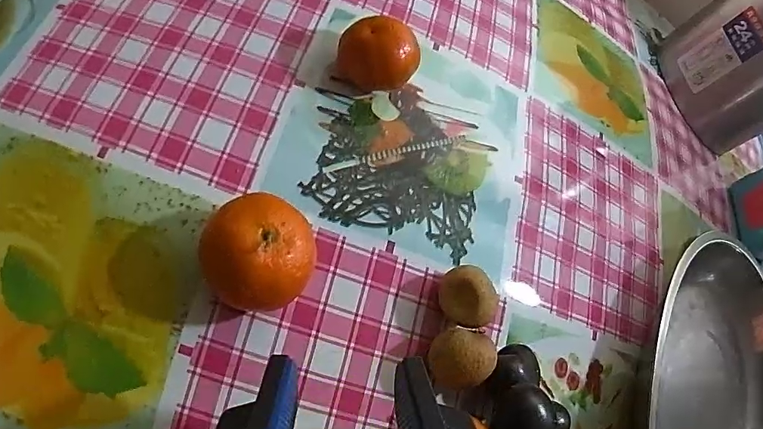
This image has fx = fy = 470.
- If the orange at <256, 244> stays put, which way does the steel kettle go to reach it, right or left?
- Left
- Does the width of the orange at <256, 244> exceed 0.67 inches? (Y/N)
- Y
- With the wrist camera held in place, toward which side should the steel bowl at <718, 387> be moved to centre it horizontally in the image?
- Left
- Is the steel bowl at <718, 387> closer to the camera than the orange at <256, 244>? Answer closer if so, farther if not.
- Farther
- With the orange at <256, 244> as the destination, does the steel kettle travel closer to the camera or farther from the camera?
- Closer
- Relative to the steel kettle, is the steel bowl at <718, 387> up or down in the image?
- Down
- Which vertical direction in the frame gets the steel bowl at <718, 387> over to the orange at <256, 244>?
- Up
